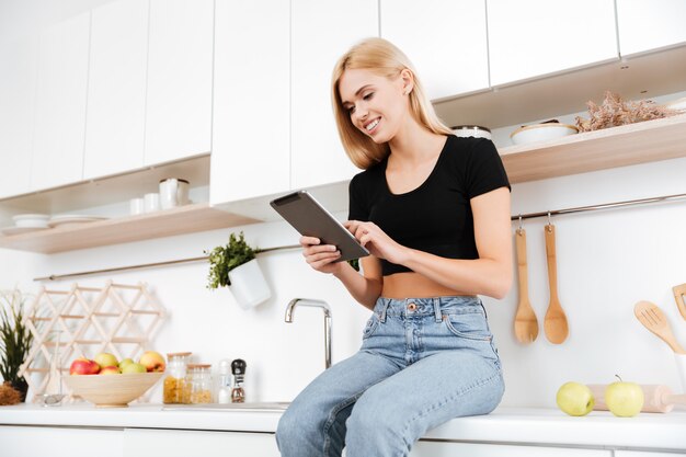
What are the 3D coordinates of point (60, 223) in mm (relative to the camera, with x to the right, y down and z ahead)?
(-1023, -20, 2387)

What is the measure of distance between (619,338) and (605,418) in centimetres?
46

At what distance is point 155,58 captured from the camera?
2.24 meters

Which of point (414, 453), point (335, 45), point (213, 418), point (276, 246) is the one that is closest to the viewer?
point (414, 453)

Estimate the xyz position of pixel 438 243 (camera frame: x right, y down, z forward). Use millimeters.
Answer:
(200, 32, 1376)

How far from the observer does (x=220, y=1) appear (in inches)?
82.6

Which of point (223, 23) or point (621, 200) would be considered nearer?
point (621, 200)

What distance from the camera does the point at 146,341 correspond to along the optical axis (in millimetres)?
2375

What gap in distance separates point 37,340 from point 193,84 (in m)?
1.18

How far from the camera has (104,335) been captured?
2.34 meters

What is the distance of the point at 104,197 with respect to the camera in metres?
2.57

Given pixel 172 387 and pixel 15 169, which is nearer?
pixel 172 387

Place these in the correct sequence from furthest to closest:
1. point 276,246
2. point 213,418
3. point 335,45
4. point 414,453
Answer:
point 276,246, point 335,45, point 213,418, point 414,453

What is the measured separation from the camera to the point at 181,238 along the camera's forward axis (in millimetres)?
2447

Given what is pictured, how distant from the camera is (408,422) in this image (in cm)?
105

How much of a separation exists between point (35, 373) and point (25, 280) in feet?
1.42

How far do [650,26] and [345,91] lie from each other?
2.16ft

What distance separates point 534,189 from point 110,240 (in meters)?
1.62

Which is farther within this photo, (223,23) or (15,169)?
(15,169)

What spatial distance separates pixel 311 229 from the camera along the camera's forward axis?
1313 millimetres

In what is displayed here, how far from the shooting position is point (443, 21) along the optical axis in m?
1.64

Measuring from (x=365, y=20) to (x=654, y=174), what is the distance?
834 millimetres

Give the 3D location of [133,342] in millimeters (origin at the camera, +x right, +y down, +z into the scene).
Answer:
(-742, 403, 2328)
